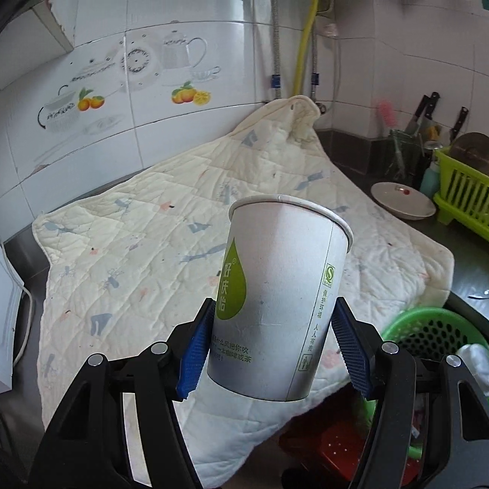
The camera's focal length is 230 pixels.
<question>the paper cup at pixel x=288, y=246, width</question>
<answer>My estimate is 2.0 inches.</answer>
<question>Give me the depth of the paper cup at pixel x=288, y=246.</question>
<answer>It's about 3.6 inches away.</answer>
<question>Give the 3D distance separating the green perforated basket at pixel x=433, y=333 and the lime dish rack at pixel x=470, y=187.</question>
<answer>Around 13.3 inches, point to point.</answer>
